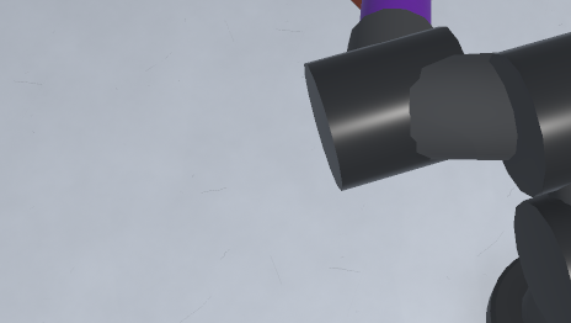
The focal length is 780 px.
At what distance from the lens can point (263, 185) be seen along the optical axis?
29.24 inches

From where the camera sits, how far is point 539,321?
578mm

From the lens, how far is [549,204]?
47.1 centimetres

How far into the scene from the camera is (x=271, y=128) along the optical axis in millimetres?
771

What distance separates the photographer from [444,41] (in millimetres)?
516

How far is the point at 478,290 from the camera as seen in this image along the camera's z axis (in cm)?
67.2

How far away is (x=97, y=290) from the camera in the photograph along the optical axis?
710 millimetres
